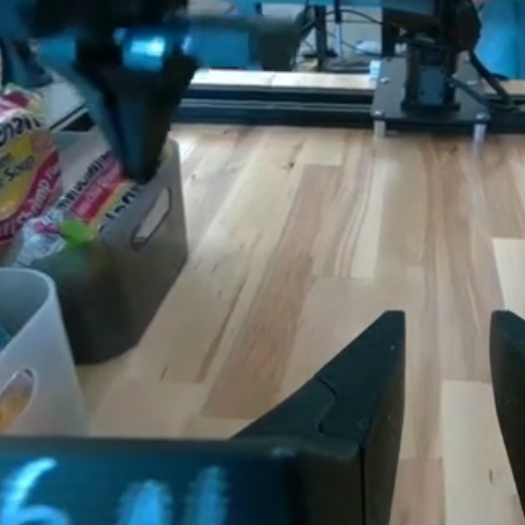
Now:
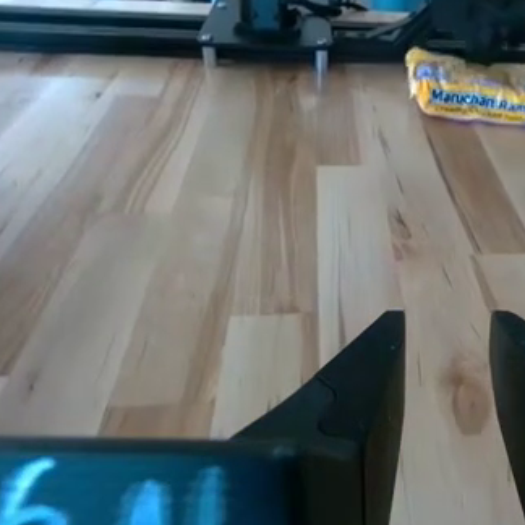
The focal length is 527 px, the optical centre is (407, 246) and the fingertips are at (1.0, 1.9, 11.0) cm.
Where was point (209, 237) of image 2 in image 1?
[410, 304]
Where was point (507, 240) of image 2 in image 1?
out of view
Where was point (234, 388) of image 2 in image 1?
[456, 449]
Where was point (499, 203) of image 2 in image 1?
out of view
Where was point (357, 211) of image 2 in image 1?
out of view
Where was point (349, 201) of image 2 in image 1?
out of view
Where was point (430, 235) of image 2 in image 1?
out of view
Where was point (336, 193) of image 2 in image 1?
[514, 266]
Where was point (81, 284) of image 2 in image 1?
[313, 341]
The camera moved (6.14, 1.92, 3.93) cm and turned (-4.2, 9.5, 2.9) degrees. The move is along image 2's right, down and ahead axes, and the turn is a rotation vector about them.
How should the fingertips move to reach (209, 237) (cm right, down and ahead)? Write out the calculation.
In image 1: (410, 304)
Lens distortion: small
With the camera's turn undone = (410, 304) rotated by (4.2, -9.5, -2.9) degrees = (324, 268)
Parallax in x = 324 - 209 = 115 px
Pixels from centre = 324 - 407 = -83 px
Depth = (focal length * move right - pixels from centre * move ahead) / parallax = (527 * 6.14 - (-83) * 3.93) / 115 = (3235.78 - (-326.19)) / 115 = 3561.97 / 115 = 31.0 cm
Right of the camera = (x - centre x) * depth / focal length = (209 - 407) * 31.0 / 527 = -11.6 cm
Down from the camera = (y - centre y) * depth / focal length = (237 - 246) * 31.0 / 527 = -0.5 cm
From the fingertips = (right, down, depth) - fingertips = (-11.6, -0.5, 31.0) - (1.0, 1.9, 11.0) = (-12.6, -2.4, 20.0) cm
Between the fingers? no
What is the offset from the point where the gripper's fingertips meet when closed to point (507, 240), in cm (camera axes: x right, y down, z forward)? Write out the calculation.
In image 1: out of view, so can't triangulate
Depth ~ 33.0 cm
Right of the camera = (x - centre x) * depth / focal length = (507 - 407) * 33.0 / 527 = 6.3 cm
Down from the camera = (y - centre y) * depth / focal length = (240 - 246) * 33.0 / 527 = -0.4 cm
From the fingertips = (right, down, depth) - fingertips = (6.3, -0.4, 33.0) - (1.0, 1.9, 11.0) = (5.3, -2.3, 22.0) cm
Between the fingers? no
